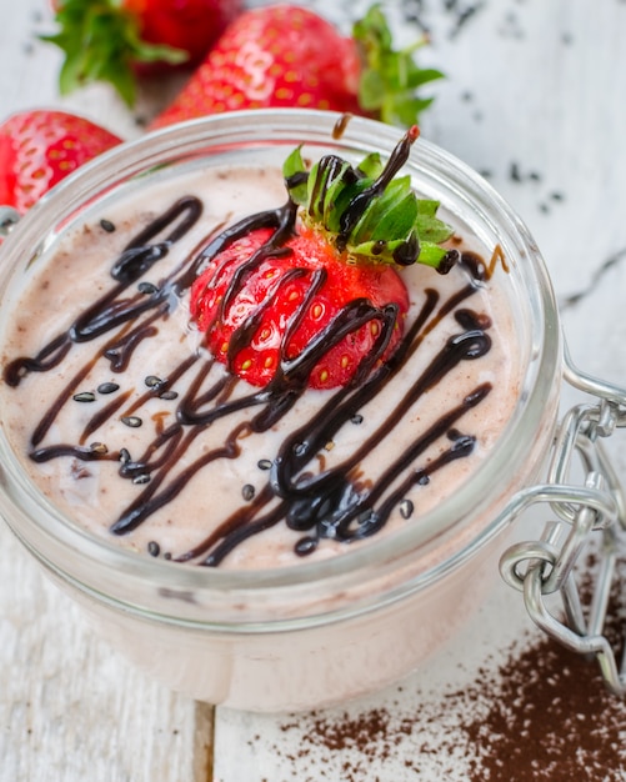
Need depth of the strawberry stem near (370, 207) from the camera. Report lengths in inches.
approx. 11.4 inches
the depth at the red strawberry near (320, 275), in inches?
approx. 11.6 inches
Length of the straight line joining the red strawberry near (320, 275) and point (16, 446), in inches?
approx. 2.2 inches
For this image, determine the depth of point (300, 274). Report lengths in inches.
approx. 11.6 inches
